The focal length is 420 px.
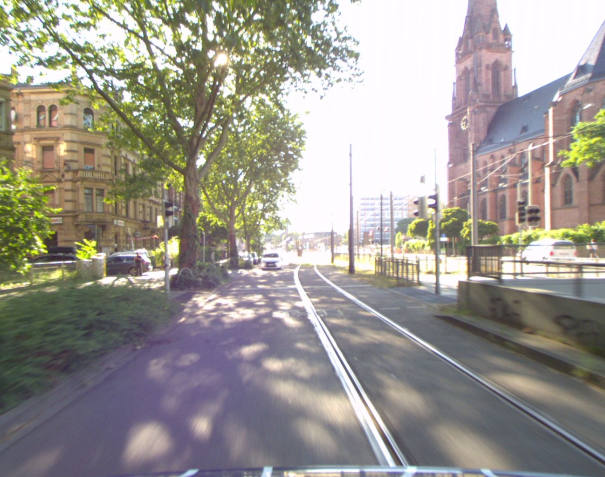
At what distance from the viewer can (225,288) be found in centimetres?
1858

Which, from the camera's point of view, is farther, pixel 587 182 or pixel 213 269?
pixel 587 182

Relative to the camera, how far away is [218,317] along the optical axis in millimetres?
10693

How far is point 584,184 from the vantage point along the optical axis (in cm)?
5292

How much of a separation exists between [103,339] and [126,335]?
577 mm

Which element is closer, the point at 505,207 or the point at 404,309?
the point at 404,309

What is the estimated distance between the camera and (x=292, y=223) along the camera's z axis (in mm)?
58985

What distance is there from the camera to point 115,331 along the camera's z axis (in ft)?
19.8

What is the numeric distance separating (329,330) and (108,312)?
522 cm

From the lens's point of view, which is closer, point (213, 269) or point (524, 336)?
point (524, 336)

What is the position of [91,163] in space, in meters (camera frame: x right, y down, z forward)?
(-19.39, -6.86, 37.68)

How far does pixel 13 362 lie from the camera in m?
4.20

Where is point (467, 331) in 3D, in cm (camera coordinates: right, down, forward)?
(325, 185, 866)

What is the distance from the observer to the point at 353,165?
2532 centimetres

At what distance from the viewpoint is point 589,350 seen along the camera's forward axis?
210 inches

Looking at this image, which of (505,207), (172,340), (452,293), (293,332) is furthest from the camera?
(505,207)

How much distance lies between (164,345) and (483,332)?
5889mm

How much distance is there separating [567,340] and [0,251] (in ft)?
58.3

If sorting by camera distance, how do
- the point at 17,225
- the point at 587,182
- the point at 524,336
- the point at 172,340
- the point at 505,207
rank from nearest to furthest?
the point at 524,336 < the point at 172,340 < the point at 17,225 < the point at 587,182 < the point at 505,207

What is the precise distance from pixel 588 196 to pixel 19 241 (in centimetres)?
5765

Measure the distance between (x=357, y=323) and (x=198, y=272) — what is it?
32.0 feet

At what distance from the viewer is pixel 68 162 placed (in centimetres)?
3607

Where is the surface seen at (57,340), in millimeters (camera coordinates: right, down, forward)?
(-3338, 1391, 5456)
